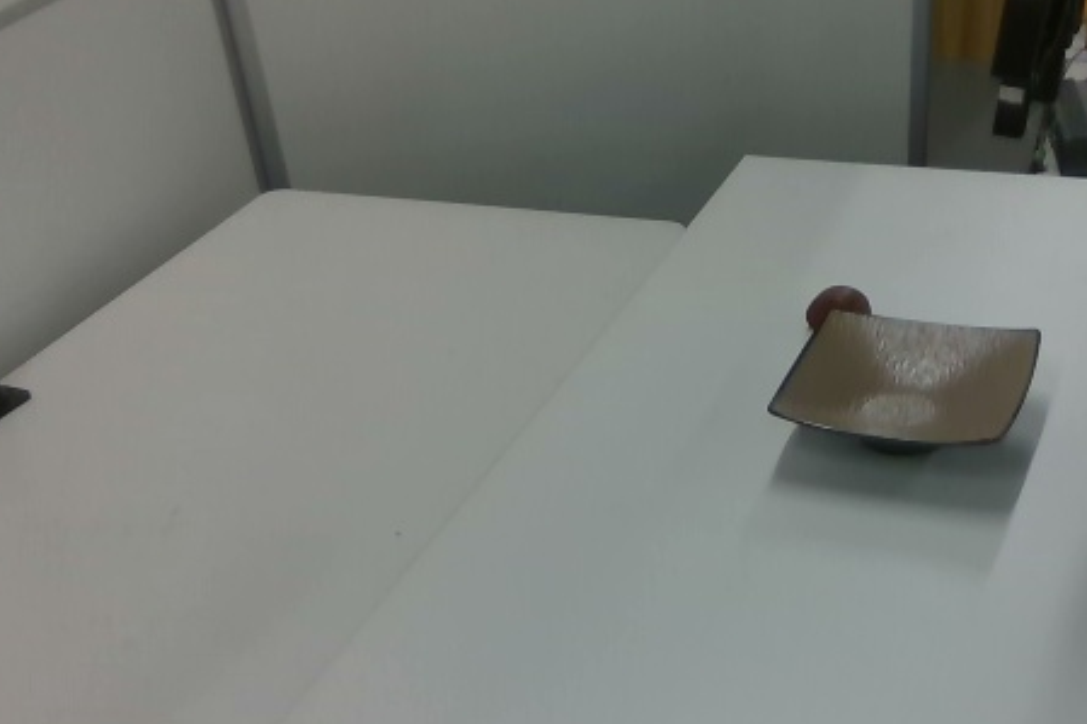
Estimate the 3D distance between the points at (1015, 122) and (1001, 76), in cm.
4.0
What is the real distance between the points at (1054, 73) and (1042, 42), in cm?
9.4
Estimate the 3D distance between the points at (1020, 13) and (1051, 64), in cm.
12.8
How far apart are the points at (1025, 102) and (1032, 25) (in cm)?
6.1
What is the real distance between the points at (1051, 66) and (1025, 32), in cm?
12.5
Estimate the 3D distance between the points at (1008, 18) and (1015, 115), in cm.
6.9
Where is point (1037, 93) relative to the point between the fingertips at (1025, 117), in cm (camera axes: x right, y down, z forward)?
1.7, -2.7, 3.0
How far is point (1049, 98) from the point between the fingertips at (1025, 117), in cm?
4.4
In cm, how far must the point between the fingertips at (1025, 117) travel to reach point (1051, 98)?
4.4
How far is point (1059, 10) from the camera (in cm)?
101.4
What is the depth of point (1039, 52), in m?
1.014
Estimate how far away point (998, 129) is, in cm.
104.4
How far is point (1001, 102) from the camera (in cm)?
103.2
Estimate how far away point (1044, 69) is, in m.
1.104
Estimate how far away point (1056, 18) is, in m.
1.014
